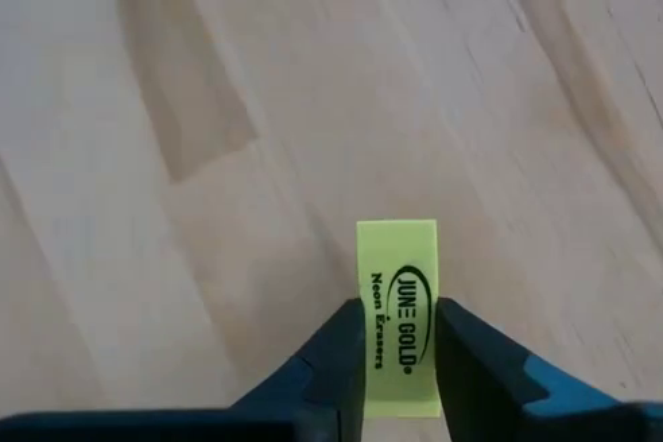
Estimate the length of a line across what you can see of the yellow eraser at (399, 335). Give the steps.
Physical size ≈ 4.4 cm
Opposite edges: (397, 222), (401, 416)
Size in the image = √((401 - 397)² + (416 - 222)²) = 194 px
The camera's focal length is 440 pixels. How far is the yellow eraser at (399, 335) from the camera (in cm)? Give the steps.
Depth = focal length · physical size / size in the image = 440 · 4.4 / 194 = 10.0 cm
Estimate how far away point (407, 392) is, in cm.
9.9
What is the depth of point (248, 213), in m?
0.131
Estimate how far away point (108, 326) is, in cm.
13.7
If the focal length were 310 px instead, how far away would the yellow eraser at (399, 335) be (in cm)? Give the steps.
Depth = focal length · physical size / size in the image = 310 · 4.4 / 194 = 7.0 cm
